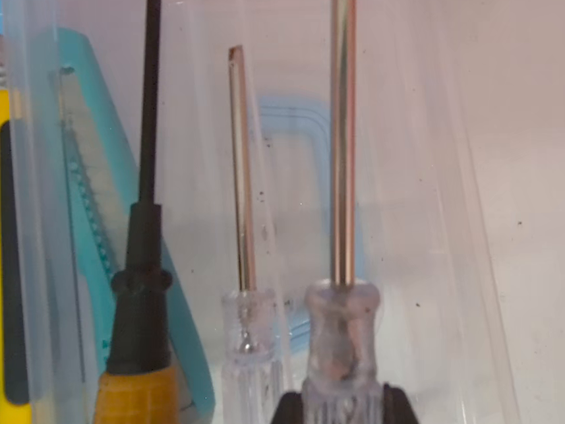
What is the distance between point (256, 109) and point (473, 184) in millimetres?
138

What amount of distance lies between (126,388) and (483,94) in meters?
0.243

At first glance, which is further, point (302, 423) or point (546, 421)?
point (546, 421)

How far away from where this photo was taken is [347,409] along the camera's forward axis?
0.086 meters

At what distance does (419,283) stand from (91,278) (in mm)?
172

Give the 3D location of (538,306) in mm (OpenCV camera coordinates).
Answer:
(156, 54, 258)

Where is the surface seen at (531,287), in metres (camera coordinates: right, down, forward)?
(0.152, 0.043, 0.258)

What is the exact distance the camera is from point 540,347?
0.257 meters

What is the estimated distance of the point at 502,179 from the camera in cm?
26.0

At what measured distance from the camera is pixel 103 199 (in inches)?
6.75

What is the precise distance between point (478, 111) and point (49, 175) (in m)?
0.230

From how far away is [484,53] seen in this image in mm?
263

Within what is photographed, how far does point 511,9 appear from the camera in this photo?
0.869 feet

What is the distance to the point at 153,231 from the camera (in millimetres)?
137

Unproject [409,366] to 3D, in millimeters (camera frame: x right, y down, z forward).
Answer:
(74, 81, 255)

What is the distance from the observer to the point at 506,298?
258mm

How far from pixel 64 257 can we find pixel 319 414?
120mm

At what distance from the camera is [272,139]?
25.7cm
